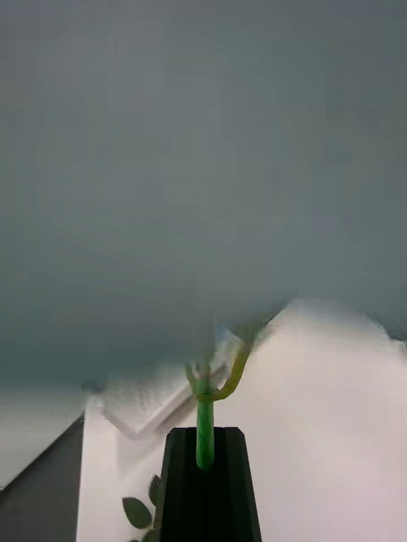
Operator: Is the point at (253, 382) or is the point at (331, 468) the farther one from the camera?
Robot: The point at (253, 382).
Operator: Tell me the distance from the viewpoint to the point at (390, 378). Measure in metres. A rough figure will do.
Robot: 0.40 m.
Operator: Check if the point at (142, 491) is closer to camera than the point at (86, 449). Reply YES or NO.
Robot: YES.
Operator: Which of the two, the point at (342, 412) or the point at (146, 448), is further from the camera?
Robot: The point at (146, 448).
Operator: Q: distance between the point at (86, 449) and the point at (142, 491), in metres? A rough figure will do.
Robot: 0.28 m.
